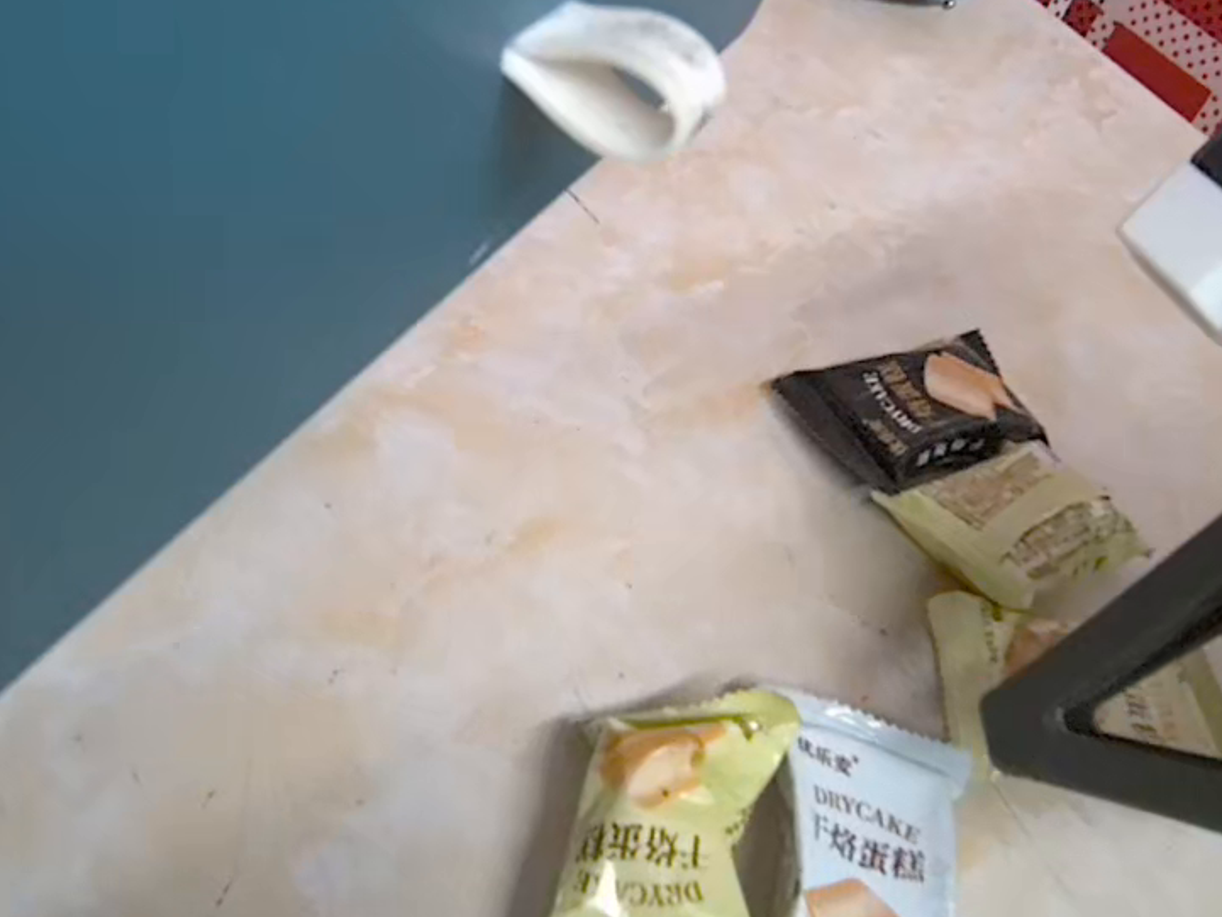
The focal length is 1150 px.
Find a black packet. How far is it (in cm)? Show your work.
Position in the image: (897, 436)
Opposite edges: (889, 354), (932, 476)
Size in pixels = sqrt((932 - 889)^2 + (476 - 354)^2) = 129 px
Physical size ≈ 4.3 cm
Distance from the camera = focal length * physical size / size in pixels = 1150 * 4.3 / 129 = 38.3 cm
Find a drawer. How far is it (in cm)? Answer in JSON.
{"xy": [38, 188], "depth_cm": 7.6}
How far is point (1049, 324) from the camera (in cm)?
44.0
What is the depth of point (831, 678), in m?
0.31
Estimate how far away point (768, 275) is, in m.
0.42
